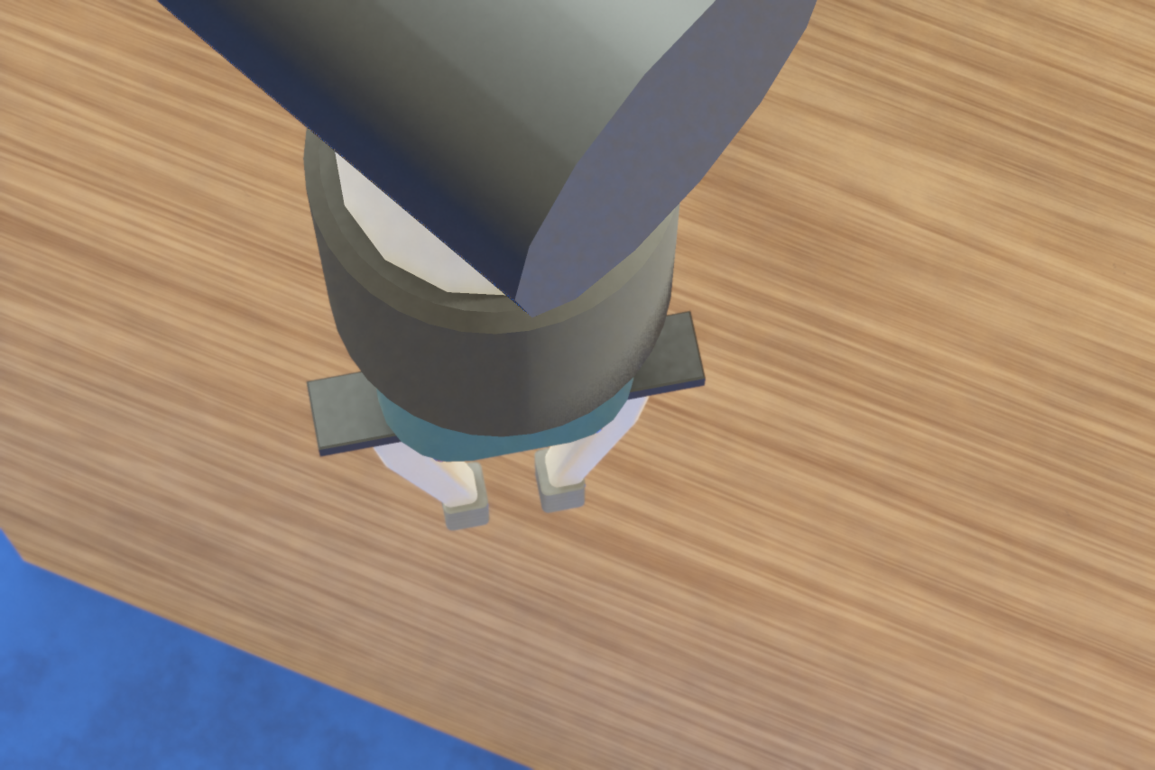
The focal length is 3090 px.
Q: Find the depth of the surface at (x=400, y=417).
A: 26in.
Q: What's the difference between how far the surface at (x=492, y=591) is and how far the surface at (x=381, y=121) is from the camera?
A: 34in.
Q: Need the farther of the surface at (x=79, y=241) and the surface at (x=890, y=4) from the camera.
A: The surface at (x=79, y=241).
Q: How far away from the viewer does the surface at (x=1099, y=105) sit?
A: 26in.
